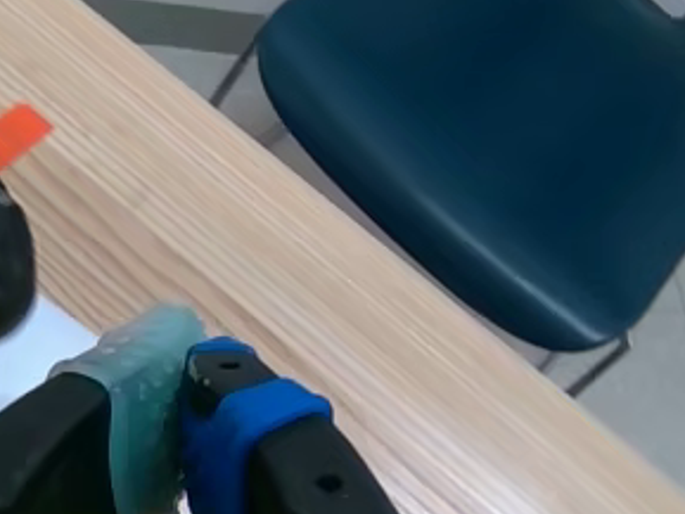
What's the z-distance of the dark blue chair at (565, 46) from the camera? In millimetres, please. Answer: 992
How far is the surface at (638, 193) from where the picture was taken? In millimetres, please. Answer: 932
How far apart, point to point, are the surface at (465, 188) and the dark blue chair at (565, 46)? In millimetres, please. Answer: 238
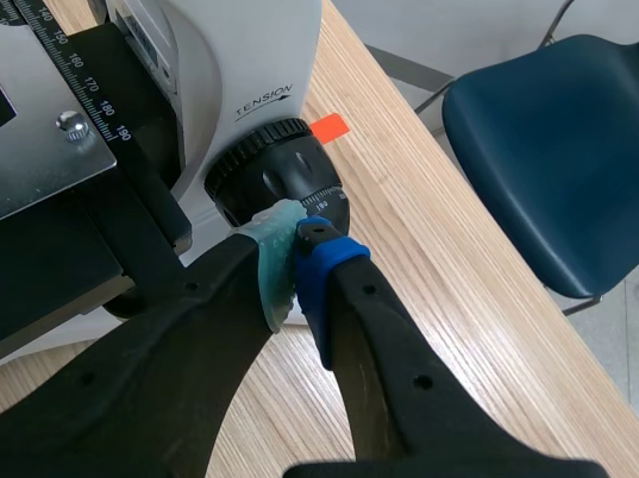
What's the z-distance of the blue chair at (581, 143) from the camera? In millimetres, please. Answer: 818
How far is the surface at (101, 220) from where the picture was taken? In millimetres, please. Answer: 138
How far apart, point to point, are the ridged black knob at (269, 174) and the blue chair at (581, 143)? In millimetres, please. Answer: 817
